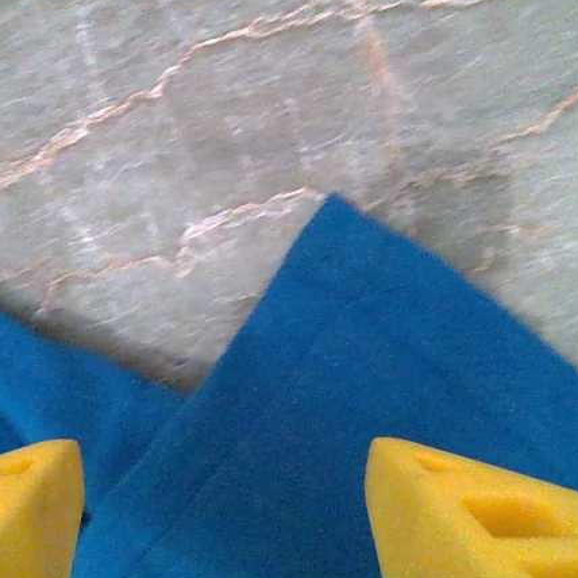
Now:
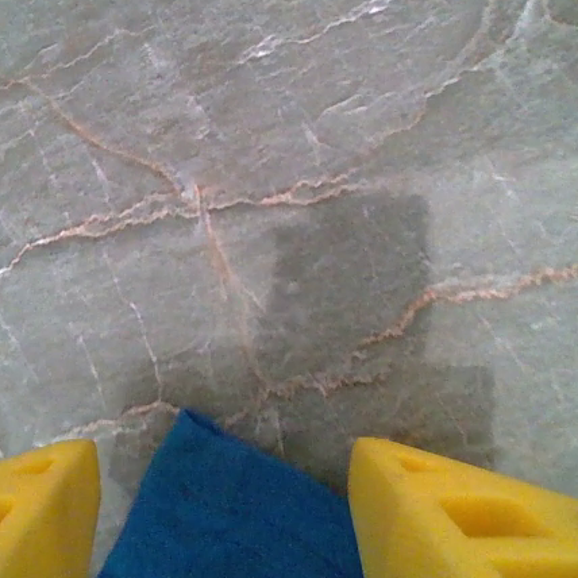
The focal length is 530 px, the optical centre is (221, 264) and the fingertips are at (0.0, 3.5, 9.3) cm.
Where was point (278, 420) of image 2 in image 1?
[413, 208]
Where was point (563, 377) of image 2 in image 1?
out of view
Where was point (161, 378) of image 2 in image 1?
[308, 168]
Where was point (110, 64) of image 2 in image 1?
out of view
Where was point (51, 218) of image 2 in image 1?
[221, 20]
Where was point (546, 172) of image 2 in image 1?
out of view
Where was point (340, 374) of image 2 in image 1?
[479, 167]
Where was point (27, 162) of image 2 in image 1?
out of view
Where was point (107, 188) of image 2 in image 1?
out of view
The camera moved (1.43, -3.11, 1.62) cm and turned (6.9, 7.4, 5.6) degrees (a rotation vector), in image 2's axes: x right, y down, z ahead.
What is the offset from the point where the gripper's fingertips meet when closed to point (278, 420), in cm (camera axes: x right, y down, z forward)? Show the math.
In image 1: (413, 208)
Lens distortion: small
Corrected for the turn = (413, 208) rotated by (-6.9, -7.4, -5.6) degrees = (335, 258)
Parallax in y = 258 - 420 = -162 px
Pixels from centre = 258 - 264 = -6 px
Depth = (focal length * move down - pixels from centre * move ahead) / parallax = (530 * (-3.11) - (-6) * 1.62) / (-162) = (-1648.3 - (-9.72)) / (-162) = -1638.58 / (-162) = 10.1 cm
Right of the camera = (x - centre x) * depth / focal length = (278 - 221) * 10.1 / 530 = 1.1 cm
Down from the camera = (y - centre y) * depth / focal length = (420 - 264) * 10.1 / 530 = 3.0 cm
Offset = (right, down, depth) - fingertips = (1.1, 3.0, 10.1) - (0.0, 3.5, 9.3) = (1.1, -0.5, 0.8) cm
Between the fingers? maybe
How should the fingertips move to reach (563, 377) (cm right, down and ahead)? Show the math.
In image 1: out of view, so can't triangulate
Depth by eye ~ 8.9 cm
Right of the camera = (x - centre x) * depth / focal length = (563 - 221) * 8.9 / 530 = 5.7 cm
Down from the camera = (y - centre y) * depth / focal length = (377 - 264) * 8.9 / 530 = 1.9 cm
Offset = (right, down, depth) - fingertips = (5.7, 1.9, 8.9) - (0.0, 3.5, 9.3) = (5.7, -1.6, -0.4) cm
Between the fingers? no
